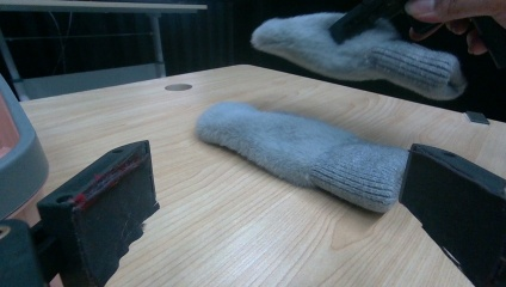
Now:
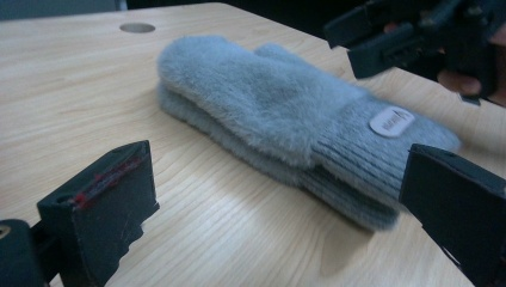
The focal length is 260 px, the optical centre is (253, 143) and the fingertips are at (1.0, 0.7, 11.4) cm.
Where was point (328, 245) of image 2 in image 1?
[339, 227]
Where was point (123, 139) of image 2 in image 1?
[171, 161]
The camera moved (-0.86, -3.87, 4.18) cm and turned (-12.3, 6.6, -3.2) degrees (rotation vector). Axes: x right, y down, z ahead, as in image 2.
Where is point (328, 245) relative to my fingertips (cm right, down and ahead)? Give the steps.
Same point in image 1: (339, 227)
Lens distortion: small
Without the rotation = (339, 227) rotated by (12.3, -6.6, 3.2) degrees = (301, 170)
Shift in y = 170 - 245 = -75 px
Pixels from centre = 170 - 143 = 27 px
Depth = (focal length * move down - pixels from centre * move ahead) / shift = (260 * (-3.87) - 27 * 4.18) / (-75) = (-1006.2 - 112.86) / (-75) = -1119.06 / (-75) = 14.9 cm
Right of the camera = (x - centre x) * depth / focal length = (328 - 253) * 14.9 / 260 = 4.3 cm
Down from the camera = (y - centre y) * depth / focal length = (245 - 143) * 14.9 / 260 = 5.8 cm
From the fingertips = (right, down, depth) - fingertips = (4.3, 5.8, 14.9) - (1.0, 0.7, 11.4) = (3.3, 5.1, 3.5) cm
Would closing now pinch that exact spot? no
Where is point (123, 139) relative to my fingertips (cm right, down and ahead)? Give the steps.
Same point in image 1: (171, 161)
Lens distortion: small
Without the rotation = (171, 161) rotated by (12.3, -6.6, 3.2) degrees = (136, 99)
Shift in y = 99 - 139 = -40 px
Pixels from centre = 99 - 143 = -44 px
Depth = (focal length * move down - pixels from centre * move ahead) / shift = (260 * (-3.87) - (-44) * 4.18) / (-40) = (-1006.2 - (-183.92)) / (-40) = -822.28 / (-40) = 20.6 cm
Right of the camera = (x - centre x) * depth / focal length = (123 - 253) * 20.6 / 260 = -10.3 cm
Down from the camera = (y - centre y) * depth / focal length = (139 - 143) * 20.6 / 260 = -0.3 cm
From the fingertips = (right, down, depth) - fingertips = (-10.3, -0.3, 20.6) - (1.0, 0.7, 11.4) = (-11.3, -1.0, 9.2) cm
Would closing now pinch that exact spot? no
